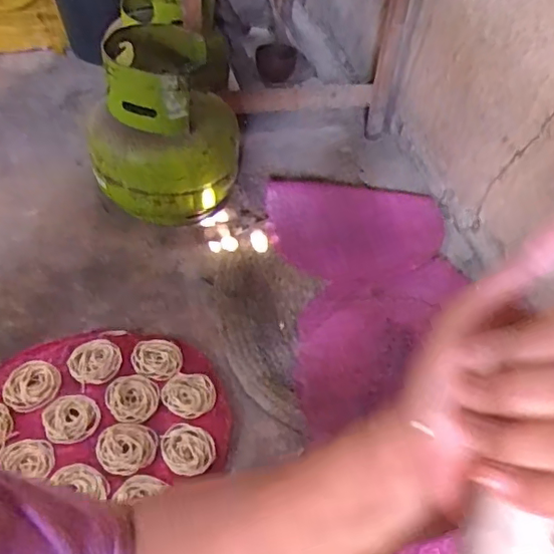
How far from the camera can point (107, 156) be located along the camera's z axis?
1.01 m

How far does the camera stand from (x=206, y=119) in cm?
108.2

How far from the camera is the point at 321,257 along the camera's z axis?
1124 millimetres

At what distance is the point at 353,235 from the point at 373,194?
0.12 meters

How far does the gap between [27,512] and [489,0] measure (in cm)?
106.8

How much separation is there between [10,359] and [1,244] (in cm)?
26.9

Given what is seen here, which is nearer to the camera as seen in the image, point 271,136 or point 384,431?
point 384,431

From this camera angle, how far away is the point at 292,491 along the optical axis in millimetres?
295

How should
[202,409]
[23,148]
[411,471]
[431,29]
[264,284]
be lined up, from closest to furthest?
[411,471] < [202,409] < [264,284] < [431,29] < [23,148]

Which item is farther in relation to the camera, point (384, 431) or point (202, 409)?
point (202, 409)

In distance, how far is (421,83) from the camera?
1219 mm

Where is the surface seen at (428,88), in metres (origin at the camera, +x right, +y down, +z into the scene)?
(0.308, -0.383, 1.186)

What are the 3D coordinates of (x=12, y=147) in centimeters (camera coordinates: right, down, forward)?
(-58.5, -28.8, 130.2)

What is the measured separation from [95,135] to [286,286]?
419mm

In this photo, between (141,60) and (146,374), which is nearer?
(146,374)

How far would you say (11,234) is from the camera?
1061 millimetres

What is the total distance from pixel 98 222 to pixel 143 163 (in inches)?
6.45

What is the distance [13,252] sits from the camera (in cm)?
102.2

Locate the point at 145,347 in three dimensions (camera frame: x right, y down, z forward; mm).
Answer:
(-202, 108, 898)

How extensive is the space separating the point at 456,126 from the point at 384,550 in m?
1.02

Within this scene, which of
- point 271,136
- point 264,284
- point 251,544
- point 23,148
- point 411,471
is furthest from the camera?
point 271,136

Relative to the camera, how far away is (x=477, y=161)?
1060mm

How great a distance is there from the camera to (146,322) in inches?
36.76
